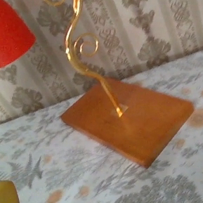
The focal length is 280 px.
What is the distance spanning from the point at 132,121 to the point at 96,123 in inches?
2.54

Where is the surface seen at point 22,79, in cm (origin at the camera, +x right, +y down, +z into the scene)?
(-15.4, -4.4, 57.1)

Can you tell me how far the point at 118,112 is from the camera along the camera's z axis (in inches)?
17.63

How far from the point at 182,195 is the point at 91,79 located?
32.0 centimetres

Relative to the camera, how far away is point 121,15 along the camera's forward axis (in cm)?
49.2

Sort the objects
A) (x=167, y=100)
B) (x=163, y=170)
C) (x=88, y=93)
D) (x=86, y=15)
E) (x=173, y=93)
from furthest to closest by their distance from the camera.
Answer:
(x=88, y=93), (x=86, y=15), (x=173, y=93), (x=167, y=100), (x=163, y=170)

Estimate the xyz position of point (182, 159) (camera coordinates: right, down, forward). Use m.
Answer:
(0.106, 0.076, 0.353)

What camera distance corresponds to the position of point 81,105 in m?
0.510

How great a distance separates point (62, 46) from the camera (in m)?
0.528

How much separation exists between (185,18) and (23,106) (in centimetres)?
38.1

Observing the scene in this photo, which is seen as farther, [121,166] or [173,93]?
[173,93]

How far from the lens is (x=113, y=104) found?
0.445 m

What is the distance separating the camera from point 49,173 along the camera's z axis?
44.2cm

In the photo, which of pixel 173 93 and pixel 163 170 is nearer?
pixel 163 170

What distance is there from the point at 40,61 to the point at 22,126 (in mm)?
135

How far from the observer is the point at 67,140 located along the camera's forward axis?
48.4 centimetres

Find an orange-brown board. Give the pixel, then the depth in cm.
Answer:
(130, 117), 43.1 cm

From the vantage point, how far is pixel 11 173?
47.9cm
